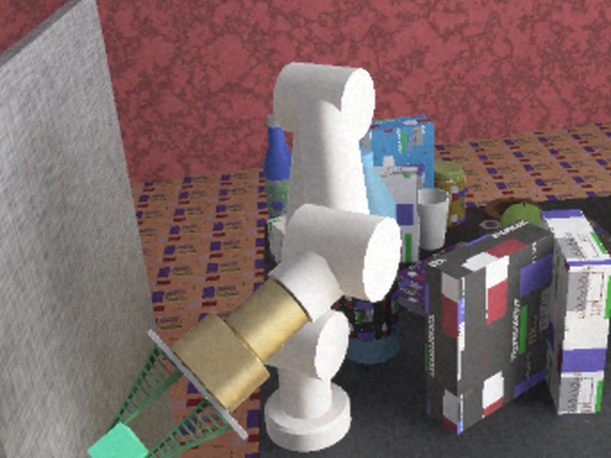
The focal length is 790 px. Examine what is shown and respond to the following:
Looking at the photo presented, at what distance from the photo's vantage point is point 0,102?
36.54 inches

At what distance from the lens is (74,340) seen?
112.8 cm

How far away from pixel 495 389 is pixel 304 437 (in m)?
0.254

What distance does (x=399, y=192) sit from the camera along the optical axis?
134.7cm

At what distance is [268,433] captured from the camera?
1023mm

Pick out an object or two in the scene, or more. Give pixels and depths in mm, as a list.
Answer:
- box (577, 312): 944 mm
- cup (433, 217): 1406 mm
- bottle (276, 169): 1483 mm

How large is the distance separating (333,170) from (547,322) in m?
0.411

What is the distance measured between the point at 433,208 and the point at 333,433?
20.95 inches

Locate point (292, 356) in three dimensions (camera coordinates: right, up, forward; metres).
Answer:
(-0.015, -0.151, 0.945)

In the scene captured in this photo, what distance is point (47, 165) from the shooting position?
1.074m

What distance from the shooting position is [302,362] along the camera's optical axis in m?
0.939

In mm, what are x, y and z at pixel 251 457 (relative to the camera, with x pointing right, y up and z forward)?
(-141, -601, 2126)

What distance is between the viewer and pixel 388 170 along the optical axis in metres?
1.350

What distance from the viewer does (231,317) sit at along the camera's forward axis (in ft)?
2.463

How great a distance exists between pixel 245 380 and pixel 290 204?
0.274 metres
